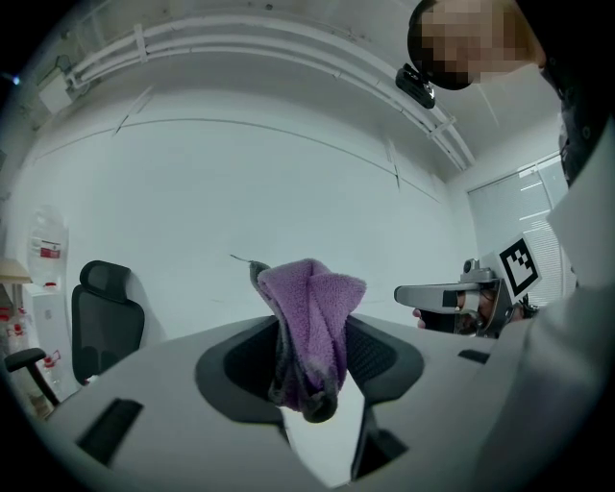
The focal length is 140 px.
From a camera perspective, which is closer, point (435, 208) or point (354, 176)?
point (354, 176)

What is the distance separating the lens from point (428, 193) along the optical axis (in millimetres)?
1338

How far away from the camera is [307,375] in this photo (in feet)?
0.260

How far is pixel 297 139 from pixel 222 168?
536mm

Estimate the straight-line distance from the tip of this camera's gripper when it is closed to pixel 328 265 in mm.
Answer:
685

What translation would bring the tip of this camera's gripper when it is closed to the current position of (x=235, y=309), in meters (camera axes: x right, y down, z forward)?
(-0.344, 0.244, 0.491)

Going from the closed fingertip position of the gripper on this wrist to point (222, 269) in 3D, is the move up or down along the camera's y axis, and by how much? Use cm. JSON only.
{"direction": "down", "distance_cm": 5.6}

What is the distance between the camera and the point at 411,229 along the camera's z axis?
43.16 inches

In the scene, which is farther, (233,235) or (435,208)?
(435,208)

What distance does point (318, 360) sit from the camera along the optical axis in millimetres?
82

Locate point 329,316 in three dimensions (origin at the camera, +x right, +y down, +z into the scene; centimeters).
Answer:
(1.5, 5.1, 9.8)

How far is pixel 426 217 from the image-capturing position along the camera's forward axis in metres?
1.221

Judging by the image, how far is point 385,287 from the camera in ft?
2.951

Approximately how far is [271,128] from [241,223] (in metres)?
0.716

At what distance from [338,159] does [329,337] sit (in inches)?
44.32

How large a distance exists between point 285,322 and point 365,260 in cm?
86.5

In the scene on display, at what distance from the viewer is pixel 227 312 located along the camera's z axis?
1.922 feet

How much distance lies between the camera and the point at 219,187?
2.166ft

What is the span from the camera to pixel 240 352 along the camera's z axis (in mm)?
62

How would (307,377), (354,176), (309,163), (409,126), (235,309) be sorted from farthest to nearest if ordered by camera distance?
1. (409,126)
2. (354,176)
3. (309,163)
4. (235,309)
5. (307,377)

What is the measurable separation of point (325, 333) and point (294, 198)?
77.3 centimetres

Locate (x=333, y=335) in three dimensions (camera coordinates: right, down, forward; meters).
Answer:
(0.018, 0.065, 0.093)

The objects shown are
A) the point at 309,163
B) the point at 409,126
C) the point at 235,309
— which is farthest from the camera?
the point at 409,126

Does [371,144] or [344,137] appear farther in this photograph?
[371,144]

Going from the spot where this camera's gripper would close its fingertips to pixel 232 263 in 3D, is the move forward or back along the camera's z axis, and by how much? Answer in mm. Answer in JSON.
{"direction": "forward", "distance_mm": 522}

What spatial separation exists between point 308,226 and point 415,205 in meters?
1.143

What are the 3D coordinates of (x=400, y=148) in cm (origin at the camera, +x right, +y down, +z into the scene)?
(107.2, -114.1, 133.3)
